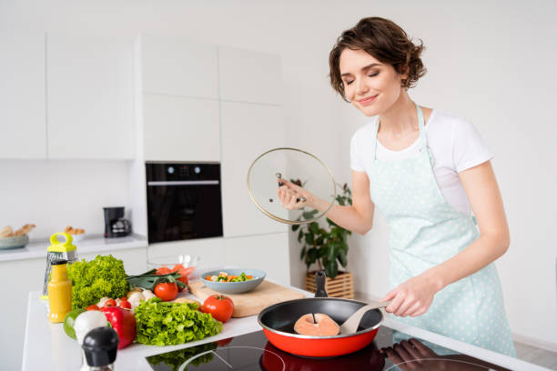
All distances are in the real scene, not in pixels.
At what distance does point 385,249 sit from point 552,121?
1929 mm

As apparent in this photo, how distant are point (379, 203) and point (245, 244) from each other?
1942mm

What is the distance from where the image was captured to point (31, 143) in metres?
2.68

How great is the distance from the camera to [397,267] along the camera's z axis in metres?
1.48

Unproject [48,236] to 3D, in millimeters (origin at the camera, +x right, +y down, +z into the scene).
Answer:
(-1796, 402, 3051)

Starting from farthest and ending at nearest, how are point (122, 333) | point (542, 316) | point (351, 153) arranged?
point (542, 316), point (351, 153), point (122, 333)

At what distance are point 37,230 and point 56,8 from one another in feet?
5.79

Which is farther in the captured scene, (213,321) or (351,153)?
(351,153)

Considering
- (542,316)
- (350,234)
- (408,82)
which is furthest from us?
(350,234)

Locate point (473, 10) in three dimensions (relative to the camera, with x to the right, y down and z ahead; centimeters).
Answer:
(156, -140, 311)

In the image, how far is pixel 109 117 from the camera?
2959 millimetres

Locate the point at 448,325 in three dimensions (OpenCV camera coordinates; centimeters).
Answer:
(58, 48, 132)

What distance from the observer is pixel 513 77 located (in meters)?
2.86

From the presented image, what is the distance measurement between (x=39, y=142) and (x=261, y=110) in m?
1.69

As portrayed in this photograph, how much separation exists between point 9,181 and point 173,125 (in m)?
1.29

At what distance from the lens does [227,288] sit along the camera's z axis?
1.33 m

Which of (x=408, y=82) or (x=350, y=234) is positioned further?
(x=350, y=234)

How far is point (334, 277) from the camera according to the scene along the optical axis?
3.92m

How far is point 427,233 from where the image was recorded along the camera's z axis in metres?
1.37

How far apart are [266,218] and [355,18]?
250cm

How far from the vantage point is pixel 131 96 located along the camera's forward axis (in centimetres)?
306

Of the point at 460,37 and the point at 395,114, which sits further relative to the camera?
the point at 460,37

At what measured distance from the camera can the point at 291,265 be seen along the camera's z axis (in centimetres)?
417
